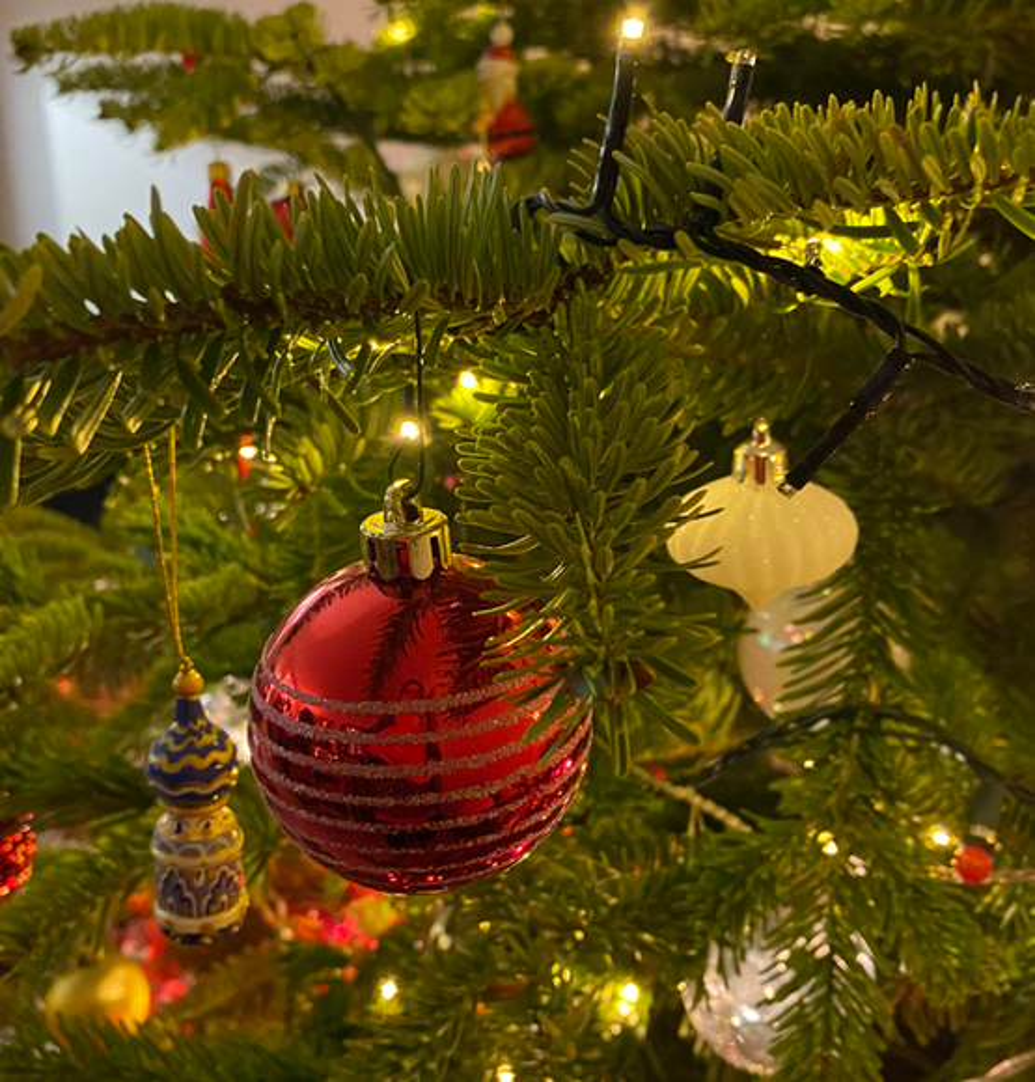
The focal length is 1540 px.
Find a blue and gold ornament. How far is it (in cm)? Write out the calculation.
Location: (196, 825)
Edge pixels: (189, 668), (202, 943)
Apparent size = sqrt((202 - 189)^2 + (943 - 668)^2) = 275 px
Actual size: about 7.0 cm
Depth = focal length * actual size / apparent size = 1540 * 7.0 / 275 = 39.2 cm
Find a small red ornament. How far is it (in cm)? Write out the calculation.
Location: (405, 721)
Edge pixels: (364, 523), (454, 885)
Apparent size = sqrt((454 - 364)^2 + (885 - 523)^2) = 373 px
Actual size: about 7.1 cm
Depth = focal length * actual size / apparent size = 1540 * 7.1 / 373 = 29.3 cm
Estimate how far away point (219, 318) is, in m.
0.257
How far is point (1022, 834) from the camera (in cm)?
42.9
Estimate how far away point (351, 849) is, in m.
0.298
